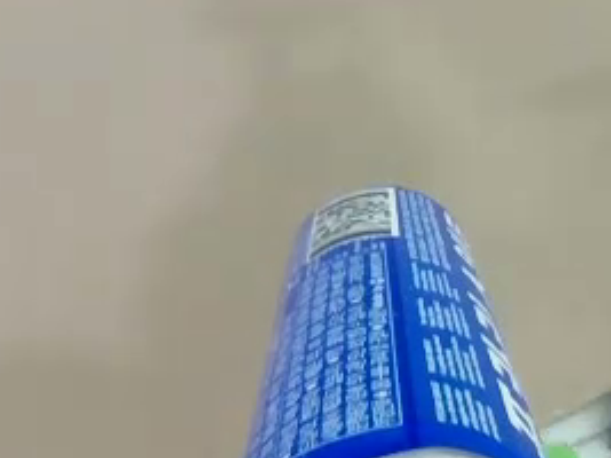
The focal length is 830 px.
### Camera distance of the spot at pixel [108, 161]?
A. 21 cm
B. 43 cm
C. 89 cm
B. 43 cm

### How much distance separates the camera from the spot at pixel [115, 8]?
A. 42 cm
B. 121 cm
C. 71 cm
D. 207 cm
A. 42 cm

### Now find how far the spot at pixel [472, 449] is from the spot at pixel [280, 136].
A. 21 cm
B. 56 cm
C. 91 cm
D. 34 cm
D. 34 cm

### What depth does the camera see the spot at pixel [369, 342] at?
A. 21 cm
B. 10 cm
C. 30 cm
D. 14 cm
D. 14 cm

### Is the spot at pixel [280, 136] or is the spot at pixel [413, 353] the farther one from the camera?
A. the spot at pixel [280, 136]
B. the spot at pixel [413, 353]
A. the spot at pixel [280, 136]

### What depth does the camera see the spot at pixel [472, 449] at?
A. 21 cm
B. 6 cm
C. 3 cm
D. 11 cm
D. 11 cm

